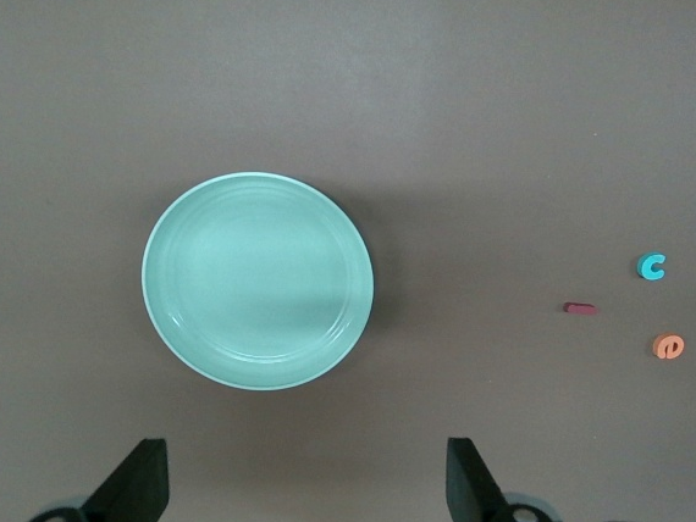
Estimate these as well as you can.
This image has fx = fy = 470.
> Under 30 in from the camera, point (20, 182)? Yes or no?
Yes.
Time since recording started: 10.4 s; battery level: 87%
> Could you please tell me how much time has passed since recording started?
It has been 10.4 s since recording started.
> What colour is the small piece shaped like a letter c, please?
Bright blue
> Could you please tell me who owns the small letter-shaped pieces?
Sorry, the photo can't tell.
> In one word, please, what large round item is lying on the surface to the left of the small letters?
Plate
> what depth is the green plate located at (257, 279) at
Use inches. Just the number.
16.8
